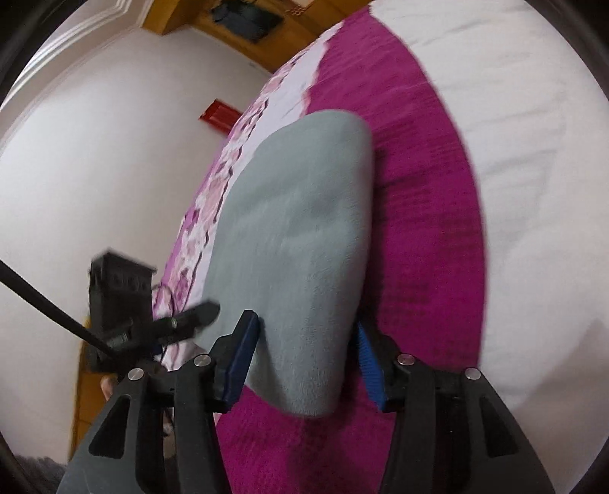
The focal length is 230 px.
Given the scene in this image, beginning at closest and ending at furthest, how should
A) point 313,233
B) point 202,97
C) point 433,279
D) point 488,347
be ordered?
point 488,347 < point 433,279 < point 313,233 < point 202,97

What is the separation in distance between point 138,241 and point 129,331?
1.647 metres

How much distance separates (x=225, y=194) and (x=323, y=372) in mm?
399

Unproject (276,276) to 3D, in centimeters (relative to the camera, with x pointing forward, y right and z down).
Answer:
(12.3, -1.5, 1.1)

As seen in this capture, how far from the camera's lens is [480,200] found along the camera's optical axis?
0.084 metres

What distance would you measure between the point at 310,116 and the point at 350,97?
11.1 centimetres

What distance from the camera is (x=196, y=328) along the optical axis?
0.570 ft

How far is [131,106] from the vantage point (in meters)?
1.368

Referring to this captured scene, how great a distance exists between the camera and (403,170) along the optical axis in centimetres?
12.5

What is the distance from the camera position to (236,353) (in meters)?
0.083

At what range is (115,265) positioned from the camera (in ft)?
0.631

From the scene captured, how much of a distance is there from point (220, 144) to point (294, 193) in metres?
2.248

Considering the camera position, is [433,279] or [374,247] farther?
[374,247]

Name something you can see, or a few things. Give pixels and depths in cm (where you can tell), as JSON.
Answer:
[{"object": "wooden wardrobe", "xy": [276, 47]}, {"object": "pants", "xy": [297, 247], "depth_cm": 11.9}]

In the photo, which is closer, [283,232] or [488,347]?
[488,347]

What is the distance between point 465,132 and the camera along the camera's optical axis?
0.098m

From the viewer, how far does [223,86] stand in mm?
2084

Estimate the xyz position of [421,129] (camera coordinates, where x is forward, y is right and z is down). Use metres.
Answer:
(0.125, 0.077, -0.083)
